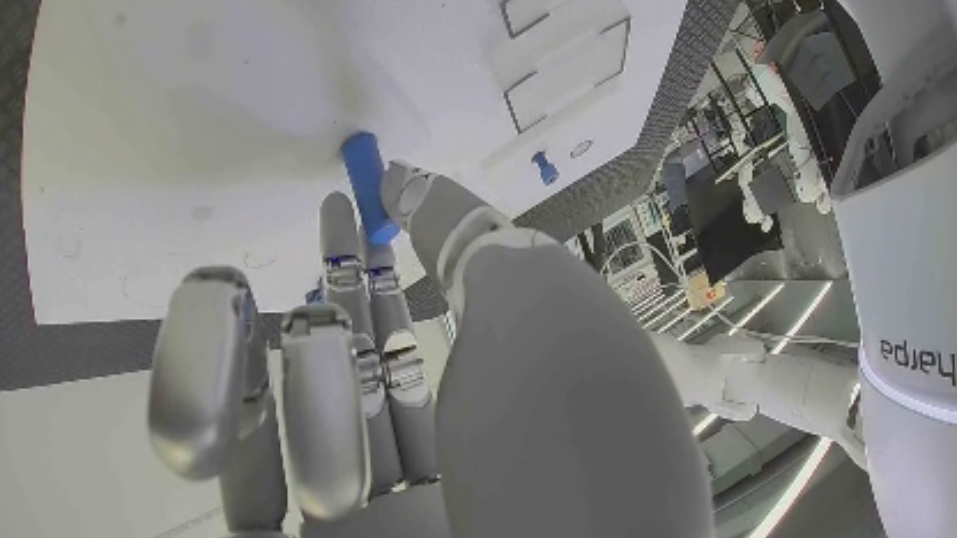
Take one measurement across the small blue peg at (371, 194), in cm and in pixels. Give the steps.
Physical size ≈ 4.4 cm
Edges: (355, 133), (385, 241)
Size in pixels = √((385 − 355)² + (241 − 133)²) = 112 px
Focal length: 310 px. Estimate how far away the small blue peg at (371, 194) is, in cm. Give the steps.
Distance = focal length × physical size / size in pixels = 310 × 4.4 / 112 = 12.2 cm
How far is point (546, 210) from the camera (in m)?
0.400
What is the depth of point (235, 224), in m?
0.146
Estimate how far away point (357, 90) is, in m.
0.116
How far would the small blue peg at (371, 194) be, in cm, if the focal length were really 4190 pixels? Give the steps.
Distance = focal length × physical size / size in pixels = 4190 × 4.4 / 112 = 164.6 cm
